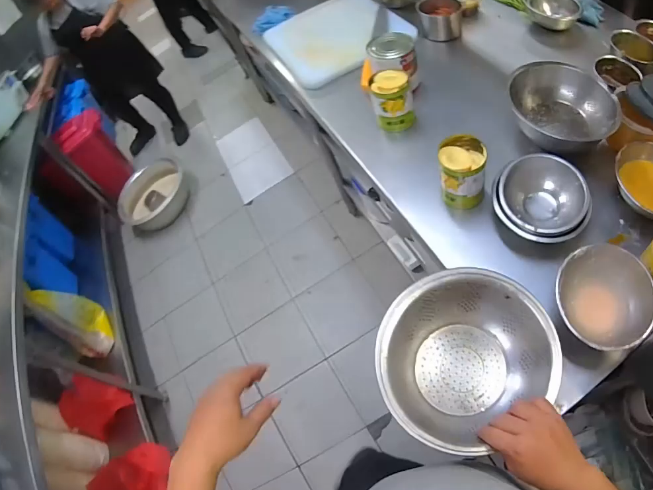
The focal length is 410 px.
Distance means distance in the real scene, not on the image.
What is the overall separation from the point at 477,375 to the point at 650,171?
1.773ft

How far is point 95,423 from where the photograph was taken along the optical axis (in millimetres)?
1419

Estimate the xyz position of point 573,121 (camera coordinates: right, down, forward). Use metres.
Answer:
(0.508, -0.271, 0.713)

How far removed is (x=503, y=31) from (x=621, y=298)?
0.835 m

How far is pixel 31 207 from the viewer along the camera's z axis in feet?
5.480

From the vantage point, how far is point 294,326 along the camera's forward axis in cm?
168.3

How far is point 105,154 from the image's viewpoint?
86.46 inches

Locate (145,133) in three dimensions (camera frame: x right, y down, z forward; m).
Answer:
(-1.358, -0.834, 2.746)

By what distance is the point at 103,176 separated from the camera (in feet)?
7.311

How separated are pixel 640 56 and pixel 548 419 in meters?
0.921

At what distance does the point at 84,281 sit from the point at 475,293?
202.6cm

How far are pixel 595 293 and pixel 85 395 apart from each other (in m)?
1.750

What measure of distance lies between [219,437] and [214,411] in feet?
0.101

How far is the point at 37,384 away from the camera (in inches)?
57.49

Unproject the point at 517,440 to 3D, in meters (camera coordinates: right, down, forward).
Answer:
(0.208, 0.217, 0.380)

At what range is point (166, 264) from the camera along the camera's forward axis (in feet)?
6.867

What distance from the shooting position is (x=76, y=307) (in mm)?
1538

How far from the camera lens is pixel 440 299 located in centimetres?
53.8
